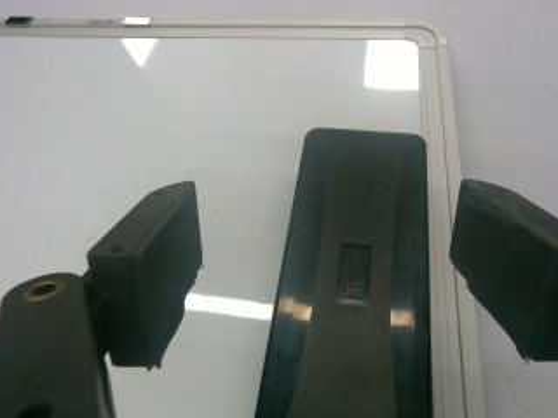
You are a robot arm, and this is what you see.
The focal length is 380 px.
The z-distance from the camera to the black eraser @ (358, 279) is 13.0 centimetres.
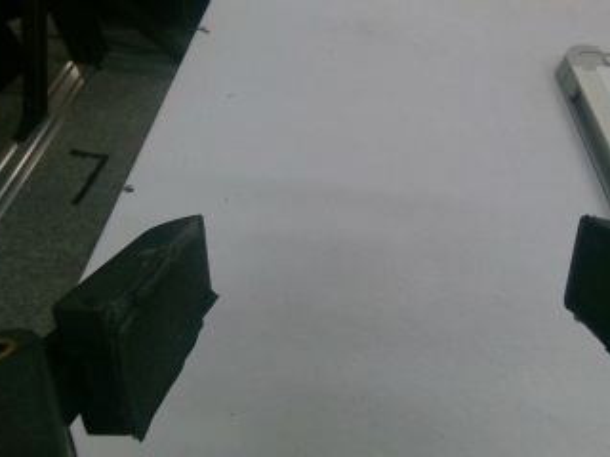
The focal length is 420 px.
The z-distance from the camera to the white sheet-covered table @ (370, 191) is 18.6 centimetres.
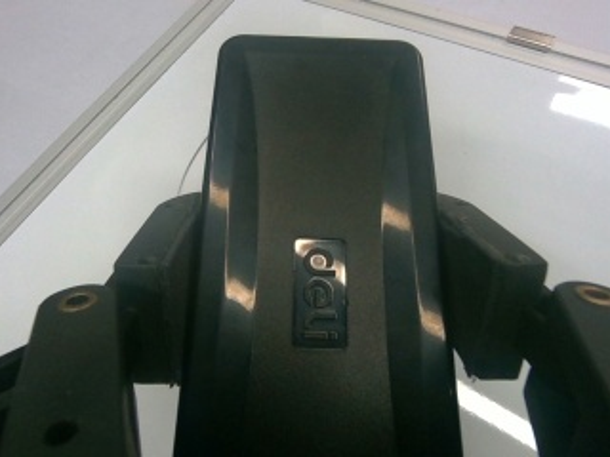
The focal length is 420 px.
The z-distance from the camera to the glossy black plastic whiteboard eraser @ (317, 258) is 8.0 centimetres.
